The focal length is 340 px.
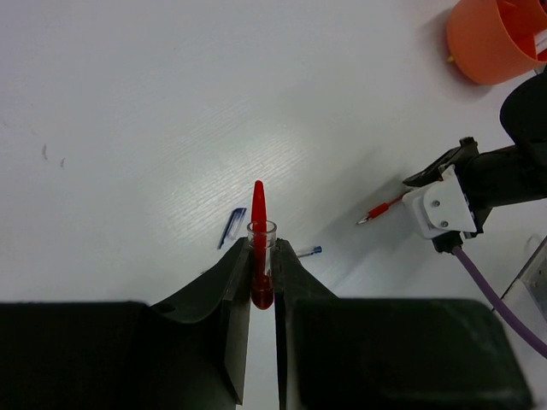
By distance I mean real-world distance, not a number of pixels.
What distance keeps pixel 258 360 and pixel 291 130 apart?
10.24 inches

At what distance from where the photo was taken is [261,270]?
0.413ft

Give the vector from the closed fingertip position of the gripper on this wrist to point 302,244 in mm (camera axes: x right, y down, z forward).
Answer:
(36, 27, 236)

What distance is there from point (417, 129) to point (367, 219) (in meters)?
0.164

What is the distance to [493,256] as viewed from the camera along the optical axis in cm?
50.7

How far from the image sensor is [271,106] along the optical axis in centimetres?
39.5

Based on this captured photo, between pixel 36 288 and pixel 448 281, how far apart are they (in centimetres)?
48.2

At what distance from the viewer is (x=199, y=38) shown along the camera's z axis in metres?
0.372

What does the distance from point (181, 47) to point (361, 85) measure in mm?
235

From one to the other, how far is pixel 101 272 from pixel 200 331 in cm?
29.3

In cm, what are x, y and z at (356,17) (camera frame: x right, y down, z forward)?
(11.2, -26.3, 46.5)

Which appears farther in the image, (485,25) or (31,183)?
(485,25)

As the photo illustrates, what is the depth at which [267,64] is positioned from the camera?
40.1 centimetres

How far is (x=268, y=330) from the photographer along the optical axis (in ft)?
1.171

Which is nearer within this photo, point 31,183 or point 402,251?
point 31,183

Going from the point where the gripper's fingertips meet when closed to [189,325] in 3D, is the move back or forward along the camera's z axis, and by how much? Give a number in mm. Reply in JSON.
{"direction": "back", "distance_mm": 101}

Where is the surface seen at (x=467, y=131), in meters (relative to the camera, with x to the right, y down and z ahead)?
(0.299, -0.117, 0.522)

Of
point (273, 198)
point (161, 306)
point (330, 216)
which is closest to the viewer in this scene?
point (161, 306)

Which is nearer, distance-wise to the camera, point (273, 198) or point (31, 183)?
point (31, 183)

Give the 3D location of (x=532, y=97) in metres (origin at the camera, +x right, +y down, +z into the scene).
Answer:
(0.191, -0.080, 0.247)

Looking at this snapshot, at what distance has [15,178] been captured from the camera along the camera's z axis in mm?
289

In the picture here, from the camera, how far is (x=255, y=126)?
0.383 meters

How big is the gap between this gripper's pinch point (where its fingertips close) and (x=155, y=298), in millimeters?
213

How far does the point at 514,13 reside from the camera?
1.479ft

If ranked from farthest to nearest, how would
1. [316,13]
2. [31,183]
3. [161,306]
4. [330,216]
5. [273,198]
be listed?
1. [316,13]
2. [330,216]
3. [273,198]
4. [31,183]
5. [161,306]

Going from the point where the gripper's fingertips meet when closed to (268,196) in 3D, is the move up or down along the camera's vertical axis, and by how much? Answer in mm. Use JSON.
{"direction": "up", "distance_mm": 29}

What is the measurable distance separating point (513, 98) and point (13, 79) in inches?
16.66
